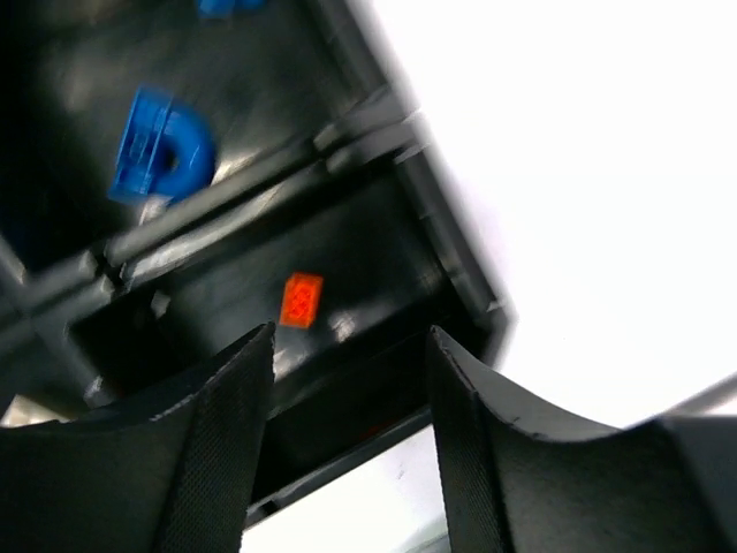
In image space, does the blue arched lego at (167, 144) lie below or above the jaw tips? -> In the picture, the blue arched lego at (167, 144) is above the jaw tips.
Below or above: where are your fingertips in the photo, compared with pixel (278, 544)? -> The fingertips appear above pixel (278, 544) in the photo.
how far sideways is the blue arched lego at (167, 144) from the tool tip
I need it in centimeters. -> That's 9.3 cm left.
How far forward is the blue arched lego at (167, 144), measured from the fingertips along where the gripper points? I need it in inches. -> About 4.2 in along the axis.
